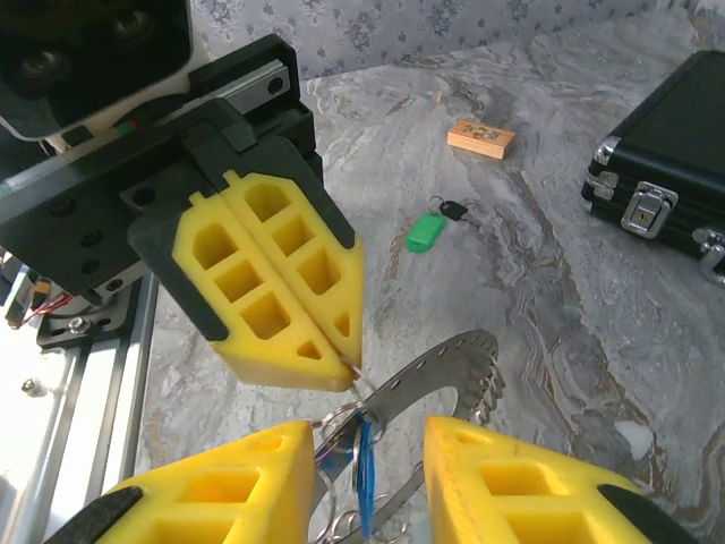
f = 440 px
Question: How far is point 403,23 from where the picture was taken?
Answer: approximately 60.3 centimetres

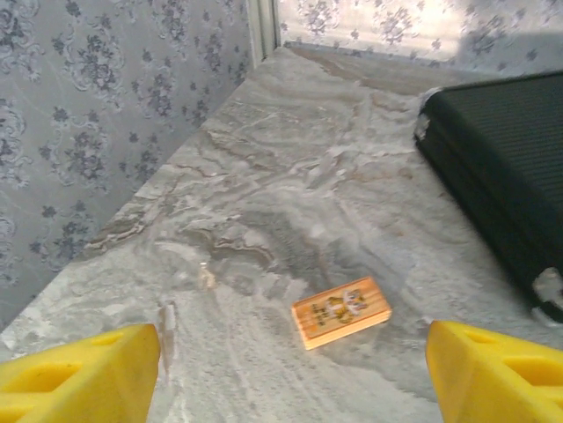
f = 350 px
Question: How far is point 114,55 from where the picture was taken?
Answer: approximately 32.6 centimetres

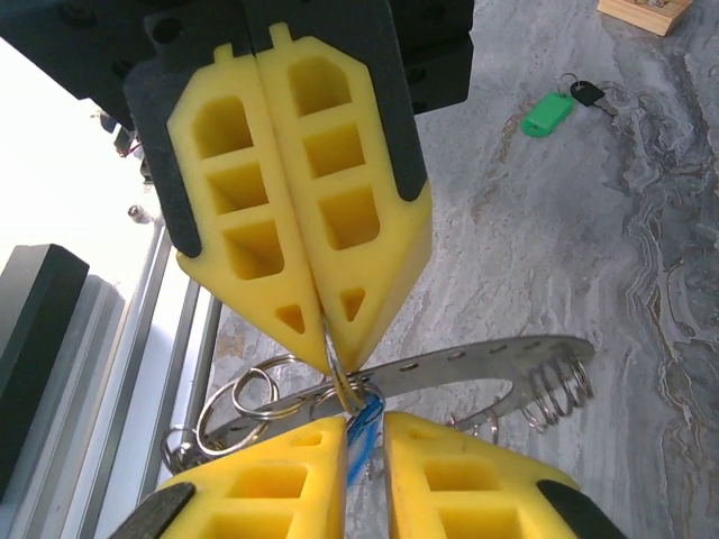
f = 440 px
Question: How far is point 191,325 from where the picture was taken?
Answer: approximately 28.2 centimetres

